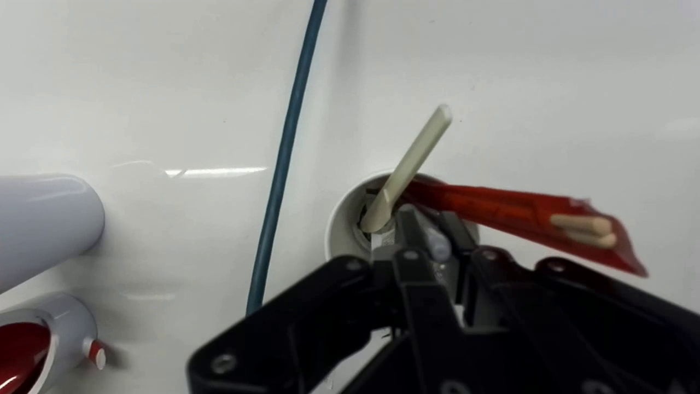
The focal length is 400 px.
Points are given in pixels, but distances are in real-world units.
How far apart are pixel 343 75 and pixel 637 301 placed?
26.8cm

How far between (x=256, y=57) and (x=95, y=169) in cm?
17.5

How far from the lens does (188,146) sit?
13.50 inches

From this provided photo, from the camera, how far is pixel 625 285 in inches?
4.38

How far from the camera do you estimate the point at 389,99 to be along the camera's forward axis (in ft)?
1.073

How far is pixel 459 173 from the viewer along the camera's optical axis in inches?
13.06

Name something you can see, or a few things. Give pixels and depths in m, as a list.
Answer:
- grey pen (437, 242): 0.144 m
- paper cup (339, 230): 0.244 m

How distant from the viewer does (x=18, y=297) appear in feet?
1.181

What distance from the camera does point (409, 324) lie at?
8.9 centimetres

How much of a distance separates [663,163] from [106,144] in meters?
0.462

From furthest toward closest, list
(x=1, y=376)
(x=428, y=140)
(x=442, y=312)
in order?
(x=1, y=376)
(x=428, y=140)
(x=442, y=312)

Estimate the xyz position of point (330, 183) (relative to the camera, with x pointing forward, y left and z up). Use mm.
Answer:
(339, 19, 13)

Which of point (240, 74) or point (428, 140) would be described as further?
point (240, 74)

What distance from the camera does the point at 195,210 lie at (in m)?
0.349

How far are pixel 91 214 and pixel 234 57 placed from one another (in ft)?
0.576

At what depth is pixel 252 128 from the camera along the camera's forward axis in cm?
33.6

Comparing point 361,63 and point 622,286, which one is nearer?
point 622,286

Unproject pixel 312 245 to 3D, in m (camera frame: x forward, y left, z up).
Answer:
(0.347, 0.035, -0.041)
